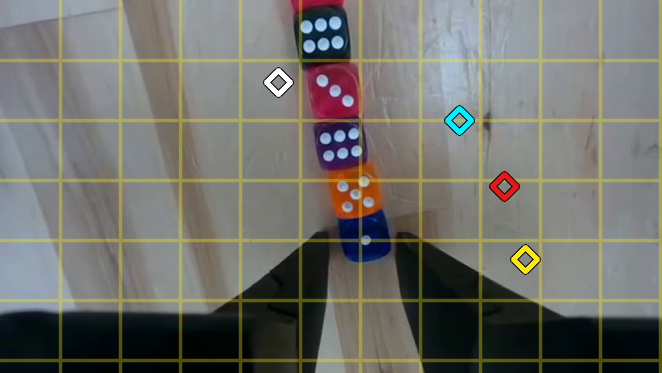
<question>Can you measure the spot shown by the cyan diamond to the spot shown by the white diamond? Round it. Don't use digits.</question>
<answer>Six centimetres</answer>
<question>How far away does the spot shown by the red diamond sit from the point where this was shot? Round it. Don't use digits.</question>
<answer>Eleven centimetres</answer>
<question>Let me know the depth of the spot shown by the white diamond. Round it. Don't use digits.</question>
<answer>Ten centimetres</answer>
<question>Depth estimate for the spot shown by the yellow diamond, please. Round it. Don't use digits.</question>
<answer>Eleven centimetres</answer>
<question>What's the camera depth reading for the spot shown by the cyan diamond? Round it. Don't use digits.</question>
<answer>Ten centimetres</answer>
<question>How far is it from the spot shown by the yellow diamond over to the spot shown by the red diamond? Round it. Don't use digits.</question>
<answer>Three centimetres</answer>
